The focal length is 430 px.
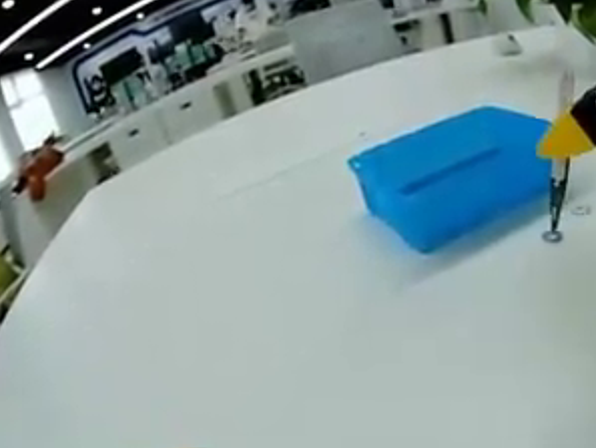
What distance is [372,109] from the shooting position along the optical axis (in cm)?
70.9

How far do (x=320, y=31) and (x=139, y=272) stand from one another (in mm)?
1474

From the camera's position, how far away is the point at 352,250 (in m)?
0.356

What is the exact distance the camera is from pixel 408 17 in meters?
2.798

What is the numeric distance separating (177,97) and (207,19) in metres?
2.938

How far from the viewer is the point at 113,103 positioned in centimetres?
507.6

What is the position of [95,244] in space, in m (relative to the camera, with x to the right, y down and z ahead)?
(-0.361, 0.027, 0.681)

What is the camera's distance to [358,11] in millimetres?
1669

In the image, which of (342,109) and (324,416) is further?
(342,109)

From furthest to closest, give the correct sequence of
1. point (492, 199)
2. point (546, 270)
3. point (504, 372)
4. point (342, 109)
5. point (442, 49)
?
point (442, 49) > point (342, 109) > point (492, 199) > point (546, 270) > point (504, 372)

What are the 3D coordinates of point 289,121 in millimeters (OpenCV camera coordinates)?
(-23, -202, 833)

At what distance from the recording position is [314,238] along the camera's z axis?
1.307ft

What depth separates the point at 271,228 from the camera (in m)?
0.451

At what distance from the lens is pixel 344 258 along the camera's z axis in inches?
13.83

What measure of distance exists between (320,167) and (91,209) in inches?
25.24

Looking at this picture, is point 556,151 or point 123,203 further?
point 123,203

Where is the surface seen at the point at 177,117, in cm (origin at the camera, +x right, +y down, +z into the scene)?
(-80.6, -67.0, 260.3)

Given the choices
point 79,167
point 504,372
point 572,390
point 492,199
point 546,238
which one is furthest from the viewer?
point 79,167

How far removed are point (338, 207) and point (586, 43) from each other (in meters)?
0.541

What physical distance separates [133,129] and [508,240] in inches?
106.63

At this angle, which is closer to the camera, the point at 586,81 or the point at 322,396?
the point at 322,396

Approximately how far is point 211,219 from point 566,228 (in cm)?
41.2

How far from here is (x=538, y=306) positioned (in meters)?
0.223
